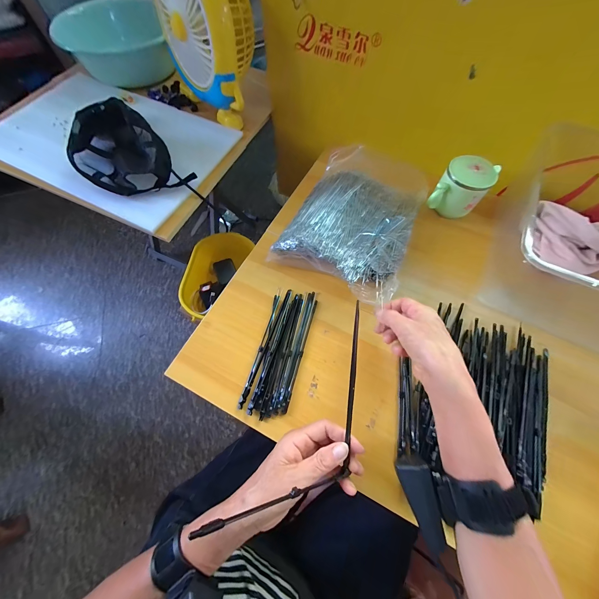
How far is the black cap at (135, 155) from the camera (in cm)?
49.9
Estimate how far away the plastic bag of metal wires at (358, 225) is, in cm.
44.7
